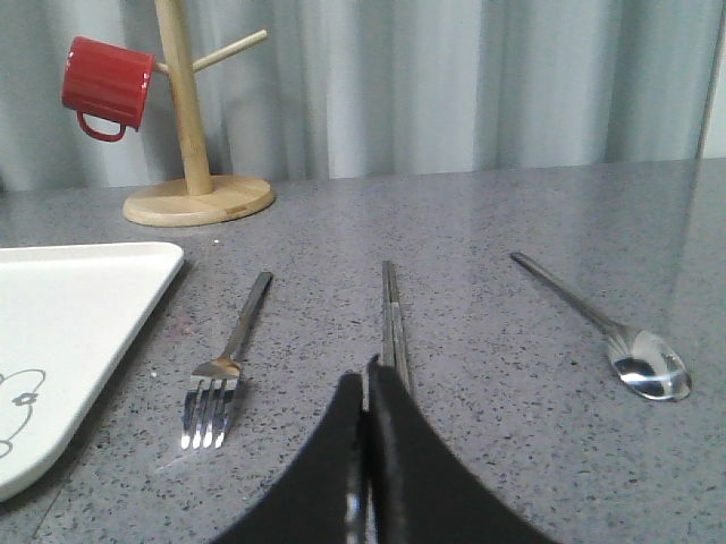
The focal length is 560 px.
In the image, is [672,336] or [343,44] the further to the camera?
[343,44]

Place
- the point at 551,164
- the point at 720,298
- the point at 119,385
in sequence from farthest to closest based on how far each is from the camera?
1. the point at 551,164
2. the point at 720,298
3. the point at 119,385

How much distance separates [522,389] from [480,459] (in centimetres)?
5.6

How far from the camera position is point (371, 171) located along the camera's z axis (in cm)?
67.3

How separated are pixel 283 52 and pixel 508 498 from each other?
0.543 meters

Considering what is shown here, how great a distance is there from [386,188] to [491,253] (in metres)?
0.213

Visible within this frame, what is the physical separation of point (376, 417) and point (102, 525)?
0.563 ft

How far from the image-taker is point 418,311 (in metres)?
0.356

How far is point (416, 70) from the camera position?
634 mm

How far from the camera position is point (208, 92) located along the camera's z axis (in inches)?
24.92

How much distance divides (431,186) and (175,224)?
278 millimetres

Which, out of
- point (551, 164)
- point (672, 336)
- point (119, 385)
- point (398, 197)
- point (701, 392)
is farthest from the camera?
point (551, 164)

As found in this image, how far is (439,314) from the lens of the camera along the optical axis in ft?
1.153

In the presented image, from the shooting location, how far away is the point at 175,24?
515 millimetres

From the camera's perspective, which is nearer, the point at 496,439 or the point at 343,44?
the point at 496,439

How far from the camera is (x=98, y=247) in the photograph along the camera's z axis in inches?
17.83

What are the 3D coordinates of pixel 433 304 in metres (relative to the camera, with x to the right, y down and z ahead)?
(0.048, 0.030, 0.363)

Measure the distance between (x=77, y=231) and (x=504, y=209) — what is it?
402 mm

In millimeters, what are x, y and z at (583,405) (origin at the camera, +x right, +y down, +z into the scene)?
(105, 69, 264)

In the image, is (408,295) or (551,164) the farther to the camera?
(551,164)

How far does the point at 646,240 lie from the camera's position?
449mm

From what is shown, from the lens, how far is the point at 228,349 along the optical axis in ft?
1.039

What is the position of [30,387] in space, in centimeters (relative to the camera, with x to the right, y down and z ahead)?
(-17.1, 6.7, 29.3)
